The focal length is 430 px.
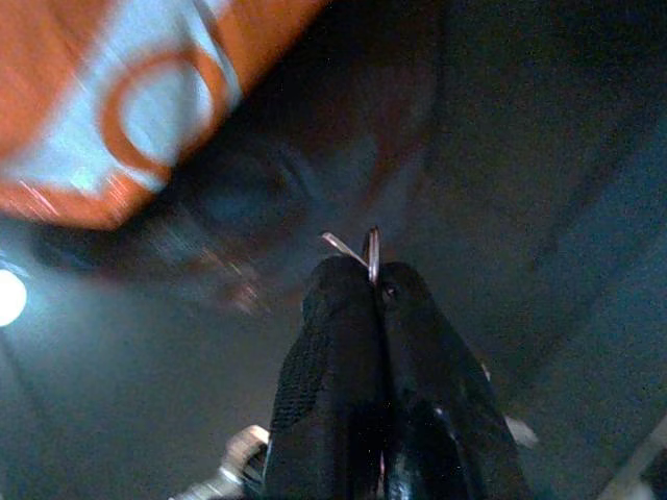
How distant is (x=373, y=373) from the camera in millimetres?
64

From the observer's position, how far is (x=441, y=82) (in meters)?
0.195

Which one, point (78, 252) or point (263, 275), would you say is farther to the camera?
point (78, 252)

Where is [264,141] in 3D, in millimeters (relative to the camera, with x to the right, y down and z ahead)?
(-35, -53, 205)

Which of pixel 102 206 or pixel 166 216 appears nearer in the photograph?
pixel 102 206

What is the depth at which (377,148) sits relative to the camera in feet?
0.630

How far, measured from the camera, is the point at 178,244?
19.9 centimetres

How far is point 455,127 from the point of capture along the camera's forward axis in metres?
0.187

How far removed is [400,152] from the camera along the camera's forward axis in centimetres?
18.9

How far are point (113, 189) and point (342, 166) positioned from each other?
0.098 m

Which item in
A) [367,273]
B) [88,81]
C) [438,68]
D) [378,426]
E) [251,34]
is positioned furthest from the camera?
[438,68]

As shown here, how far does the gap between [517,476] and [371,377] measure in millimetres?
23

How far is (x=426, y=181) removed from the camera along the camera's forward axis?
0.597 feet

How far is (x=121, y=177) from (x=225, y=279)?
0.198 ft

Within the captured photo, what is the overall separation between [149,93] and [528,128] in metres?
0.153

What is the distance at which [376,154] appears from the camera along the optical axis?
0.191 meters

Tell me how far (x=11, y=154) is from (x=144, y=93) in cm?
4.9

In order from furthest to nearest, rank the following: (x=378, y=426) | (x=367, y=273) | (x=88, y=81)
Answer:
(x=88, y=81) > (x=367, y=273) > (x=378, y=426)

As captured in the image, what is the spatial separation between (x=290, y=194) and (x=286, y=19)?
0.074m

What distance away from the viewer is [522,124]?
18.1 centimetres

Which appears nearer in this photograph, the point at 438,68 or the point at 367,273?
the point at 367,273

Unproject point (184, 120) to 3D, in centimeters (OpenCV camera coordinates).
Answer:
(-6.3, -5.4, 17.6)

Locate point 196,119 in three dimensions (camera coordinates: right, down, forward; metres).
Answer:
(-0.059, -0.056, 0.180)
